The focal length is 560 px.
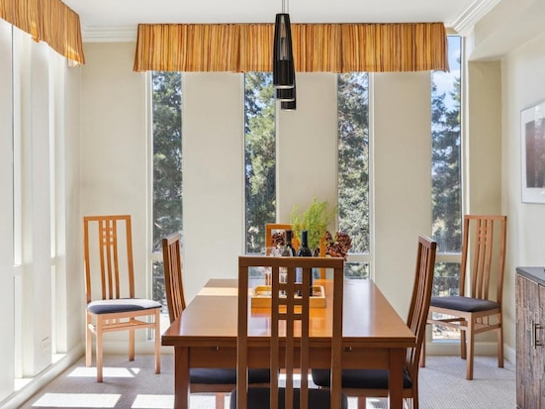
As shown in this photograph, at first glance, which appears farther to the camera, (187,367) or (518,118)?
(518,118)

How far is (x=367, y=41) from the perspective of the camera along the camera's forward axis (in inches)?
181

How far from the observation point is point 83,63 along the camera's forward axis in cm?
457

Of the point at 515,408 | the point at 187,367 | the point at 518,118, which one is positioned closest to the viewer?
the point at 187,367

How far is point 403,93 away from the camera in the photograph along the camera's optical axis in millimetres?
4664

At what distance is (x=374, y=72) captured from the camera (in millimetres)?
4657

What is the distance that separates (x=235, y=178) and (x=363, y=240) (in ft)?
3.95

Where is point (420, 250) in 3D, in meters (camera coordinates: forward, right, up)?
(2.98, 0.79, -0.24)

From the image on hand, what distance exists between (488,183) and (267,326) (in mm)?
2951

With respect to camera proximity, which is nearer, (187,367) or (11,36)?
(187,367)

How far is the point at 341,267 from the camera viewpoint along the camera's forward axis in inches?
75.7

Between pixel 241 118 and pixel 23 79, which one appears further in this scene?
pixel 241 118

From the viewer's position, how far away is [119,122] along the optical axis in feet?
15.6

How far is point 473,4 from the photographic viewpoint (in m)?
4.06

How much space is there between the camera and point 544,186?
12.5ft

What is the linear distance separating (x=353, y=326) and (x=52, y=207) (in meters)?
2.90

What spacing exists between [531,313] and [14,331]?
10.4ft

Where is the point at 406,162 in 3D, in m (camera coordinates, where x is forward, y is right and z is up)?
(4.67, 1.12, 0.35)

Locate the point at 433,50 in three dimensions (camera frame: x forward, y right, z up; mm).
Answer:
(4561, 1326, 1269)

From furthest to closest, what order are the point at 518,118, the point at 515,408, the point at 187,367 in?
the point at 518,118 > the point at 515,408 > the point at 187,367

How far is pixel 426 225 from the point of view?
467 cm

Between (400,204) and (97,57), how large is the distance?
2.84 meters

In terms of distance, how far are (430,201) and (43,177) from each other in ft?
9.99
